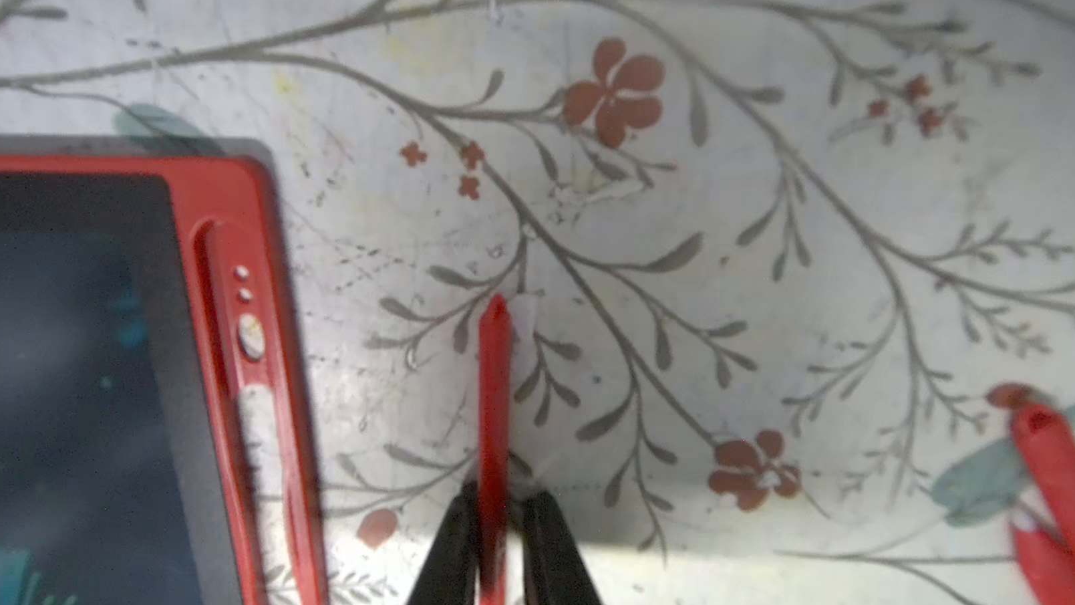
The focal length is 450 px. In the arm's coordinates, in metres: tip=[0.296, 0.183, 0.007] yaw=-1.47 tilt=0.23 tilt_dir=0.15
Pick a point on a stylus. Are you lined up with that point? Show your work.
Stylus: at (492, 398)
Where the gripper would land: (510, 519)
Gap right in the image ≈ -0.003 m
Gap up in the image ≈ 0.028 m
Image right, in the arm's axes = (cos(yaw), sin(yaw)) = (cos(-1.47), sin(-1.47)) = (0.101, -0.995)
Image up, in the arm's axes = (-sin(yaw), cos(yaw)) = (0.995, 0.101)
Move = gap right × image right + gap up × image up = -0.003 × (0.101, -0.995) + 0.028 × (0.995, 0.101) = (0.028, 0.006) m
Goal = tip + move = (0.296, 0.183) + (0.028, 0.006) = (0.324, 0.189) m
Distance to move = √(0.028² + 0.006²) = 0.029 m
Lined up (within 0.02 m)? 0.029 ≥ 0.02, so no
